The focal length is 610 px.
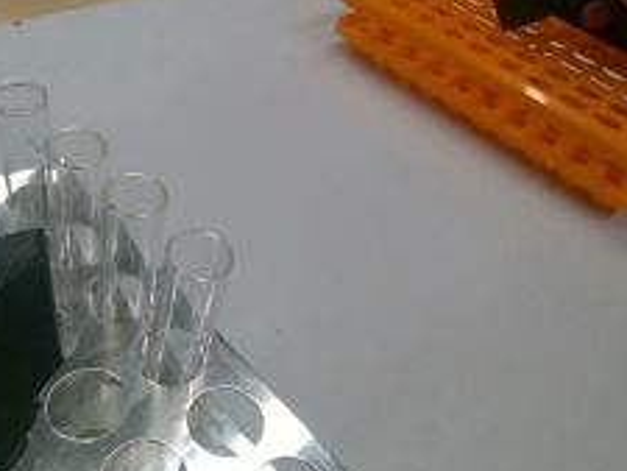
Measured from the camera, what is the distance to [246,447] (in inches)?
5.56

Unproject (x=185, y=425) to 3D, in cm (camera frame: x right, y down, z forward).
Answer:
(-3.0, 4.5, 14.1)

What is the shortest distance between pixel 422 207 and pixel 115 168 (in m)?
0.166

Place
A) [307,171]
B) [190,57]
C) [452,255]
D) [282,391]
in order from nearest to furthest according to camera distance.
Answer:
[282,391] < [452,255] < [307,171] < [190,57]

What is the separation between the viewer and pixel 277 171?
0.333 meters

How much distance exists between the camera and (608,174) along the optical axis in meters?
0.363

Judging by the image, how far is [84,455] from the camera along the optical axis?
130 mm

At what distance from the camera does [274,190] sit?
32.1 cm

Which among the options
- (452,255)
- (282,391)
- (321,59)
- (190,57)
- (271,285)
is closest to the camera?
(282,391)

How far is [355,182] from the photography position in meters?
0.341

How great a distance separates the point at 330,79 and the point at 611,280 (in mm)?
216

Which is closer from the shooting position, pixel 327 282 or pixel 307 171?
pixel 327 282

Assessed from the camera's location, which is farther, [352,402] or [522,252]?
[522,252]

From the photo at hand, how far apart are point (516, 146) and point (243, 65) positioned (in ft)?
0.607

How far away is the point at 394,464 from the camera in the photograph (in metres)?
0.225

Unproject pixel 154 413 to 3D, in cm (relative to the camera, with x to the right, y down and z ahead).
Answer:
(-3.8, 4.2, 14.1)

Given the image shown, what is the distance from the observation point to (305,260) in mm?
289

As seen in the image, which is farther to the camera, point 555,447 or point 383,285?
point 383,285

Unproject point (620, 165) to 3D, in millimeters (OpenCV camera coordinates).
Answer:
(171, -39, 345)

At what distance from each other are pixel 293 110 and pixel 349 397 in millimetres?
202

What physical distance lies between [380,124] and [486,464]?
8.80 inches

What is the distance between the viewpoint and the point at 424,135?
0.391m
